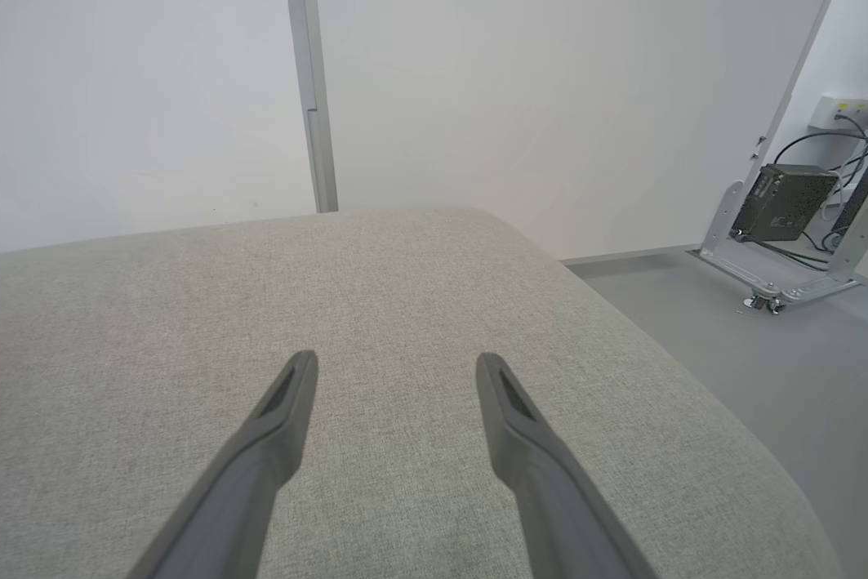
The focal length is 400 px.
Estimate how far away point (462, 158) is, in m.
0.741
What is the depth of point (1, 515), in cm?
18.3
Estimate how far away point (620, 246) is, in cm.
95.1
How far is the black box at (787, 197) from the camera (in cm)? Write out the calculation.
Physical size ≈ 22.1 cm
Edge pixels: (765, 240), (804, 165)
Size in the image = √((804 - 765)² + (240 - 165)²) = 85 px
Distance = focal length · physical size / size in the image = 400 · 22.1 / 85 = 104.0 cm
